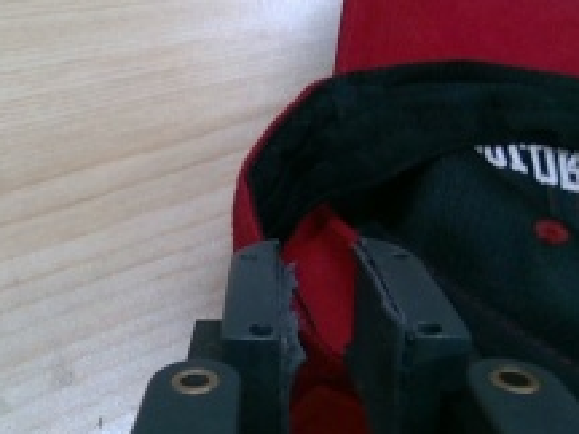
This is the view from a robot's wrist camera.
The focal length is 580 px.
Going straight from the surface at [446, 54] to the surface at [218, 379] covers 167 mm.
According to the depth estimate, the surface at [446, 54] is 205 mm from the camera.
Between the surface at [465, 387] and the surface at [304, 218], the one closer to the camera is the surface at [465, 387].
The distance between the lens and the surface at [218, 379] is 69 mm.
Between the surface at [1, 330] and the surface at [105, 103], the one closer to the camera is the surface at [1, 330].
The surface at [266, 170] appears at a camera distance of 137 mm.
